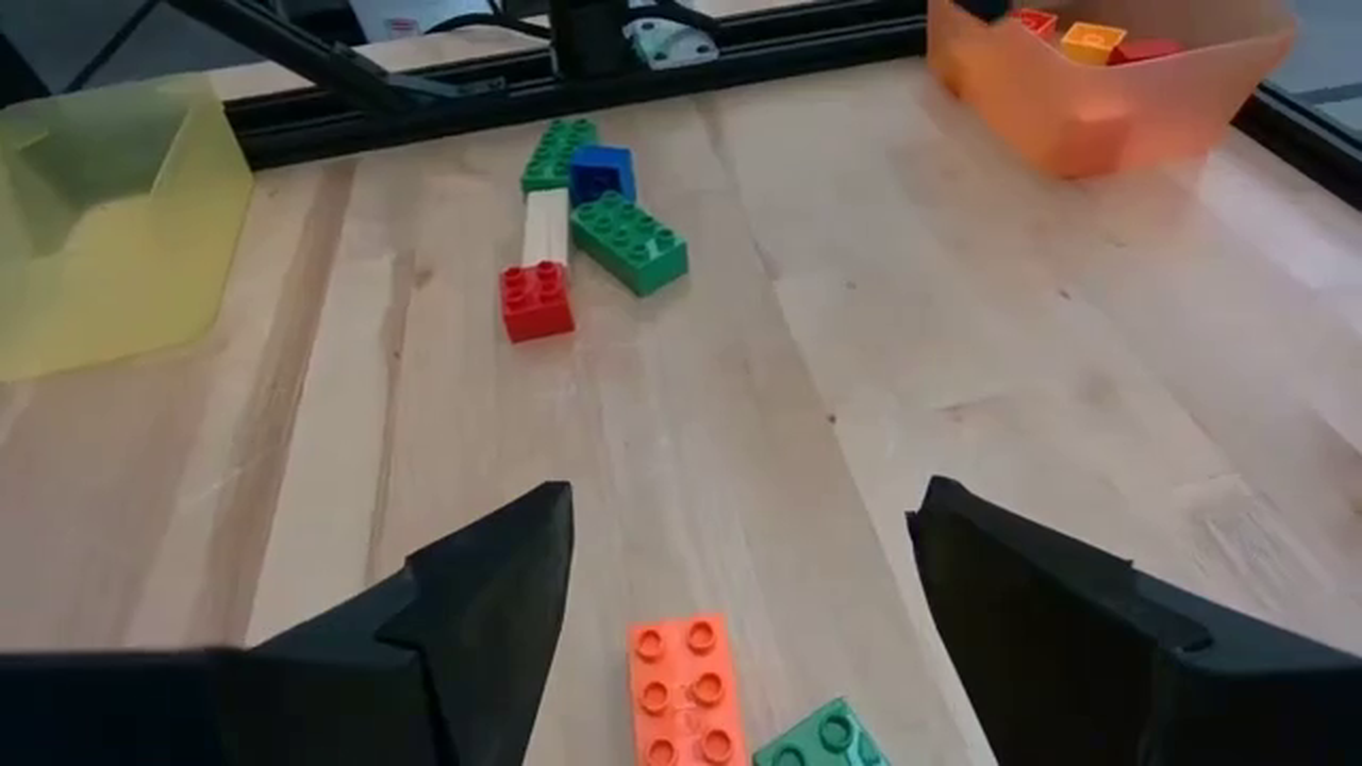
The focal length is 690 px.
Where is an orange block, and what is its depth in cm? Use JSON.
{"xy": [684, 679], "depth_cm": 20.7}
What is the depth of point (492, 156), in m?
0.455
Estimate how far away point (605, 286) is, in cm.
35.8
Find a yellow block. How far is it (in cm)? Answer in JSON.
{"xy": [1090, 41], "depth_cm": 43.9}
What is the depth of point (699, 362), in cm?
31.8
